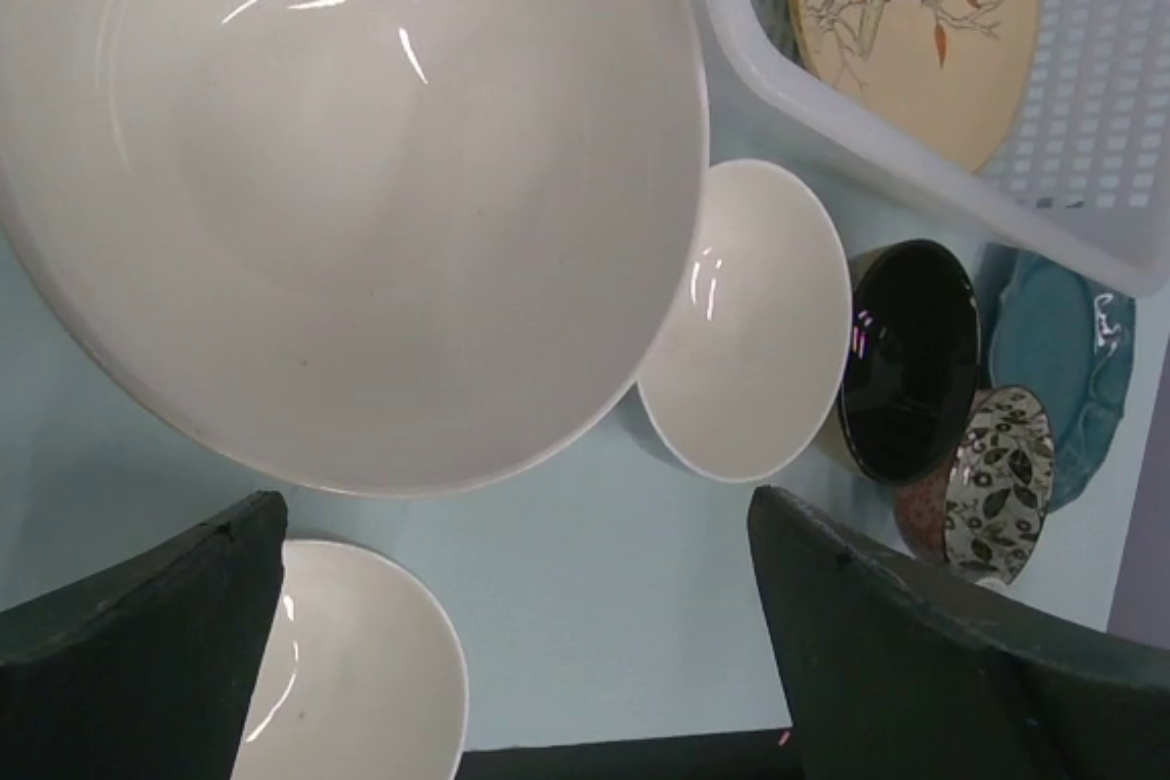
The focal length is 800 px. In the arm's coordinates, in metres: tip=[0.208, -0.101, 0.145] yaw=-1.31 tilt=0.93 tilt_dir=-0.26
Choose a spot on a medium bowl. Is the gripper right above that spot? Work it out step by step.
Medium bowl: at (745, 324)
Going straight down, the gripper lands at: (390, 462)
Gap right in the image ≈ 0.190 m
Gap up in the image ≈ 0.031 m
Image right, in the arm's axes = (cos(yaw), sin(yaw)) = (cos(-1.31), sin(-1.31)) = (0.258, -0.966)
Image up, in the arm's axes = (-sin(yaw), cos(yaw)) = (0.966, 0.258)
Move = gap right * image right + gap up * image up = 0.190 * (0.258, -0.966) + 0.031 * (0.966, 0.258) = (0.079, -0.176) m
Goal = tip + move = (0.208, -0.101) + (0.079, -0.176) = (0.287, -0.277) m
Distance to move = sqrt(0.079^2 + (-0.176)^2) = 0.193 m
Lined up (within 0.02 m)? 0.193 >= 0.02, so no
